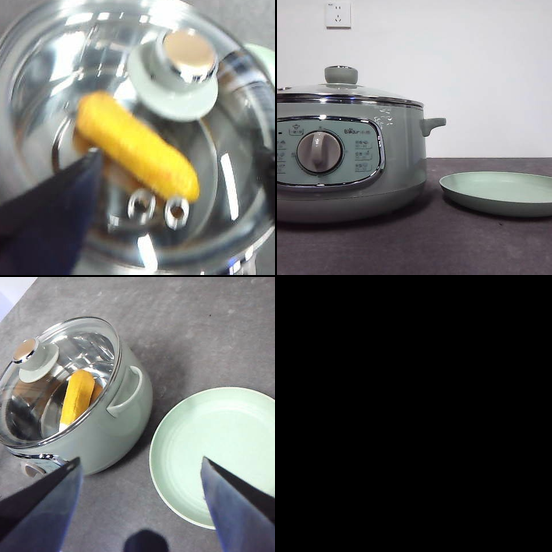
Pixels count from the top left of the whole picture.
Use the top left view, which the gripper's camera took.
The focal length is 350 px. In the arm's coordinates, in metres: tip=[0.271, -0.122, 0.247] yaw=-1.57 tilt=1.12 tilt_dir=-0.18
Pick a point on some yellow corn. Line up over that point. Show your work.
Yellow corn: at (137, 146)
Going straight down, the gripper lands at: (119, 247)
Gap right in the image ~ 0.011 m
Gap up in the image ~ 0.087 m
Image right, in the arm's axes = (cos(yaw), sin(yaw)) = (cos(-1.57), sin(-1.57)) = (0.001, -1.000)
Image up, in the arm's axes = (-sin(yaw), cos(yaw)) = (1.000, 0.001)
Move = gap right * image right + gap up * image up = 0.011 * (0.001, -1.000) + 0.087 * (1.000, 0.001) = (0.087, -0.011) m
Target = tip + move = (0.271, -0.122) + (0.087, -0.011) = (0.358, -0.133) m
Length of the move = sqrt(0.087**2 + (-0.011)**2) = 0.088 m
Lined up before the move (within 0.02 m)? 0.088 >= 0.02, so no
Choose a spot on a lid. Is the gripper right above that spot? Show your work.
Lid: at (75, 50)
Going straight down, the gripper lands at: (119, 247)
Gap right in the image ~ -0.055 m
Gap up in the image ~ 0.162 m
Image right, in the arm's axes = (cos(yaw), sin(yaw)) = (cos(-1.57), sin(-1.57)) = (0.001, -1.000)
Image up, in the arm's axes = (-sin(yaw), cos(yaw)) = (1.000, 0.001)
Move = gap right * image right + gap up * image up = -0.055 * (0.001, -1.000) + 0.162 * (1.000, 0.001) = (0.162, 0.055) m
Target = tip + move = (0.271, -0.122) + (0.162, 0.055) = (0.433, -0.067) m
Length of the move = sqrt(0.162**2 + 0.055**2) = 0.171 m
Lined up (within 0.02 m)? 0.171 >= 0.02, so no
